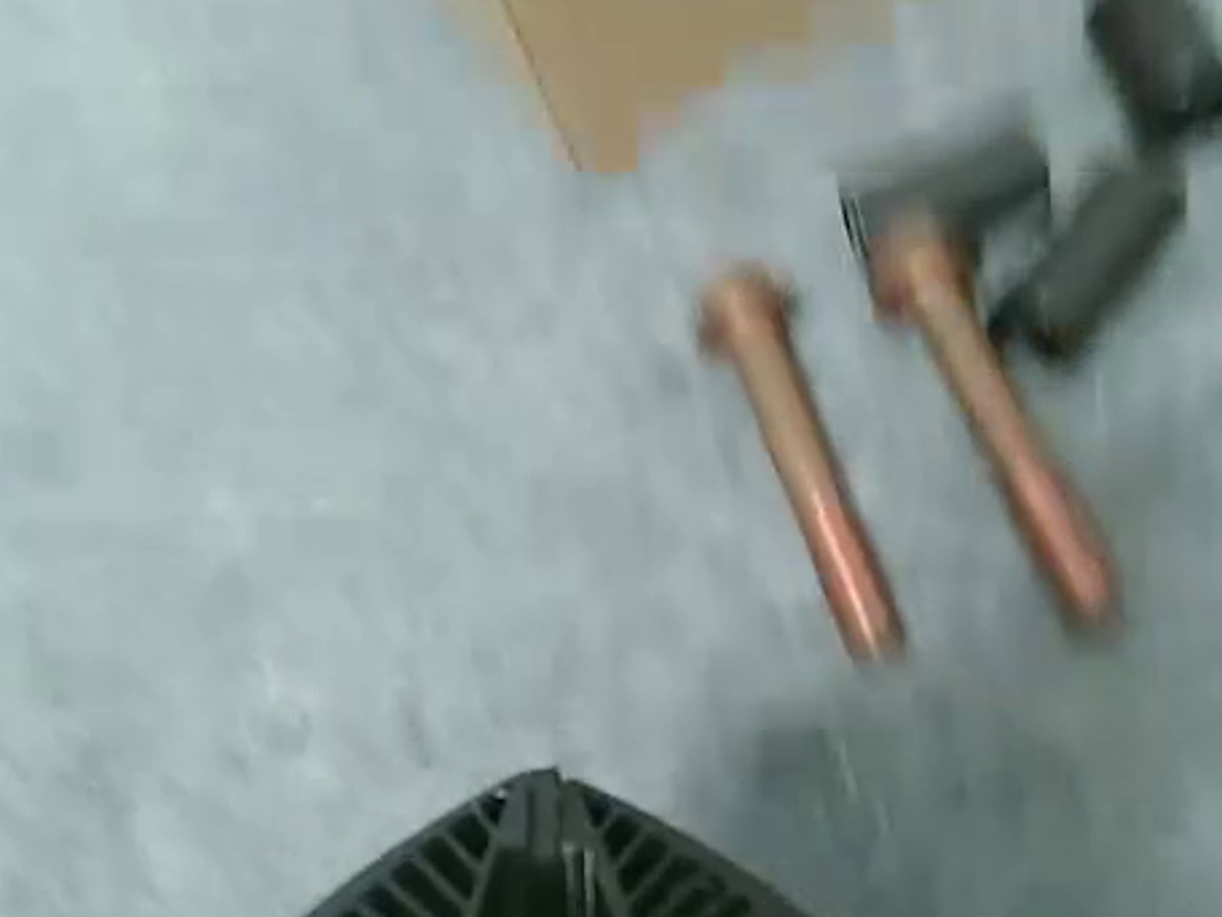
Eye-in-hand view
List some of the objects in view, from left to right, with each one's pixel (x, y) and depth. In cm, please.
1. copper bolt: [743, 315]; 21.9 cm
2. copper bolt: [920, 274]; 21.1 cm
3. black cylinder: [968, 186]; 21.4 cm
4. black cylinder: [1126, 215]; 20.3 cm

